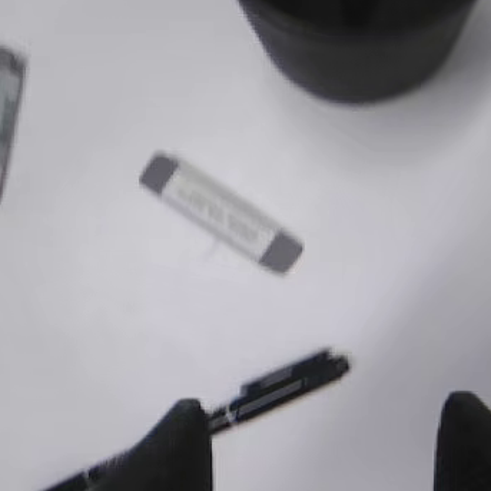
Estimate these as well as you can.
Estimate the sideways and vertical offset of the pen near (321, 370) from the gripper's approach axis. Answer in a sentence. The in-plane displacement from the gripper axis to the pen near (321, 370) amounts to 1mm to the right and 59mm down.
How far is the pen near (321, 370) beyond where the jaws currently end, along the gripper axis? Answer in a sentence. The gripper's remaining advance to be level with the pen near (321, 370) is 132mm.
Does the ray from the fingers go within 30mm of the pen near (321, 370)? no
